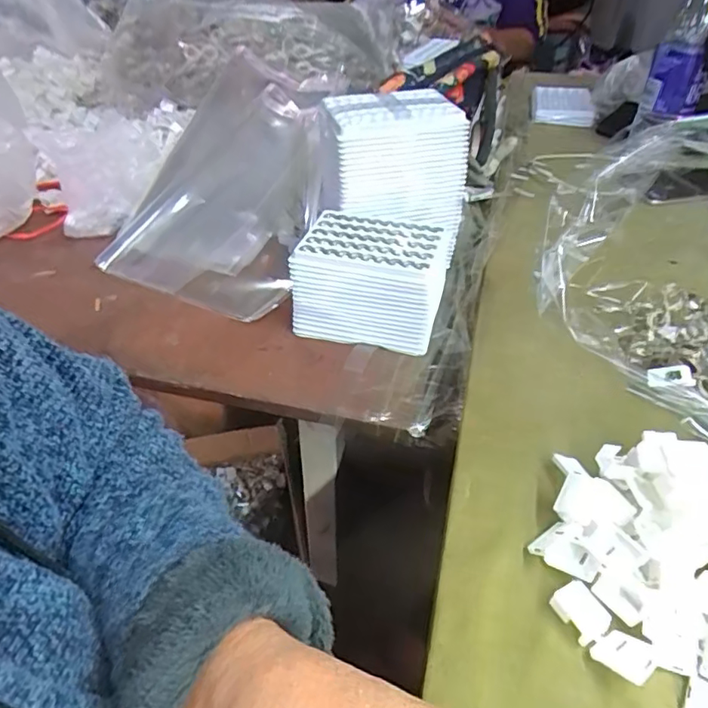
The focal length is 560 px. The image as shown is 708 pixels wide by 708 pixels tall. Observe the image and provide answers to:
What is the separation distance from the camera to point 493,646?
0.912 ft

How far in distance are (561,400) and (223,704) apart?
30.7 cm

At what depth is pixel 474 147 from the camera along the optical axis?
69.1cm

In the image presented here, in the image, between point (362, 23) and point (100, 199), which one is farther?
point (362, 23)

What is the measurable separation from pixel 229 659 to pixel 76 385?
0.169 meters

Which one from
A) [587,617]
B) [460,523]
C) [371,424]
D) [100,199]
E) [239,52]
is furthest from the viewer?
[239,52]

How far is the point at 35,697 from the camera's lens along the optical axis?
0.613 ft

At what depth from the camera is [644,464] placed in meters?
0.331

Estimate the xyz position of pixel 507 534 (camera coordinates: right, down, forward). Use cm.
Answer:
(8.8, 10.3, 32.0)

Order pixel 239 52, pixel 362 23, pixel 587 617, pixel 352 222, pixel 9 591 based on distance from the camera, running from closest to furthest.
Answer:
1. pixel 9 591
2. pixel 587 617
3. pixel 352 222
4. pixel 239 52
5. pixel 362 23

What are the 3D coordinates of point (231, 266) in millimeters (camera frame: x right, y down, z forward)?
(-135, -97, 616)

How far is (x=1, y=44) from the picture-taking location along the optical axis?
1.031m

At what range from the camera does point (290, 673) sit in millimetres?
177

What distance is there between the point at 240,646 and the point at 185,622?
21 millimetres

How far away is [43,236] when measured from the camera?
0.664 m

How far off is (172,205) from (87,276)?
13.3 centimetres

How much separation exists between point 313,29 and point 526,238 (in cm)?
48.9

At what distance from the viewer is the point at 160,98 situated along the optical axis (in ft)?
2.926

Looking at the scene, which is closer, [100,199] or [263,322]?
[263,322]

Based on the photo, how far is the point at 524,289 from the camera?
51.1 centimetres

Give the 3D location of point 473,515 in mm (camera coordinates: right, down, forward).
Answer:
(71, 96, 331)

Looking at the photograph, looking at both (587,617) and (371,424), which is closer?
(587,617)

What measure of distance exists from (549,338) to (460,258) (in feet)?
0.554
